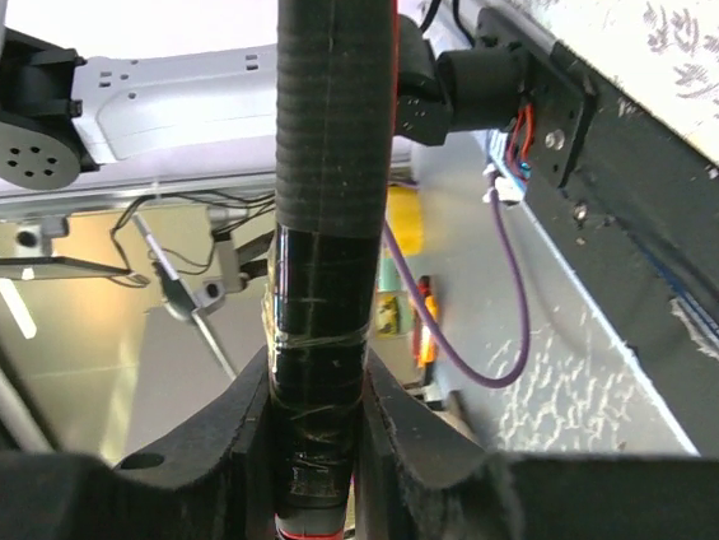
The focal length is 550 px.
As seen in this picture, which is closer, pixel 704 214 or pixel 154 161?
pixel 704 214

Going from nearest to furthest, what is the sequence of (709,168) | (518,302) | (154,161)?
(709,168)
(518,302)
(154,161)

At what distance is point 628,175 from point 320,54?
0.31 meters

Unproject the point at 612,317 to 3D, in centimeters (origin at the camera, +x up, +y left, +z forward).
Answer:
(-3.1, -16.0, 36.1)

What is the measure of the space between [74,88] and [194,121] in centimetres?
8.6

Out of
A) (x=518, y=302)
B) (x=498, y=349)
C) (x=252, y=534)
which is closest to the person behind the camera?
(x=252, y=534)

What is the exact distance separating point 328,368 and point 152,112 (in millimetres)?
349

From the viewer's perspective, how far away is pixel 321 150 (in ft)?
0.27

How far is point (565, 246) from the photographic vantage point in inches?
16.22

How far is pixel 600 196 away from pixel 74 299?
3145mm

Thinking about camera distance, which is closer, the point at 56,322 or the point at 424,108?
the point at 424,108

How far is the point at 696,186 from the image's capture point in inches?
11.30

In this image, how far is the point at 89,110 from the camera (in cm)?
37.4

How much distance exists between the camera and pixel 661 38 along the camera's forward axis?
304 millimetres

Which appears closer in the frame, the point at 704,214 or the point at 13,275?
the point at 704,214

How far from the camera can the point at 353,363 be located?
3.87 inches

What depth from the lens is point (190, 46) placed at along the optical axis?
68.1 cm

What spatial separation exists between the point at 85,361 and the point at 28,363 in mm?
334

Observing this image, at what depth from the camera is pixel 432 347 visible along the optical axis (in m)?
0.78

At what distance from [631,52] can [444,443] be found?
1.057 ft

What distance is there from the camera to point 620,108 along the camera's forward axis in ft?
1.12

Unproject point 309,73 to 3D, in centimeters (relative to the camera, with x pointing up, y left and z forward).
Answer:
(2.8, 0.7, 7.8)

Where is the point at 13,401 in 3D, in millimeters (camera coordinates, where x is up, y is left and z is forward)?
(-795, 2093, 3137)
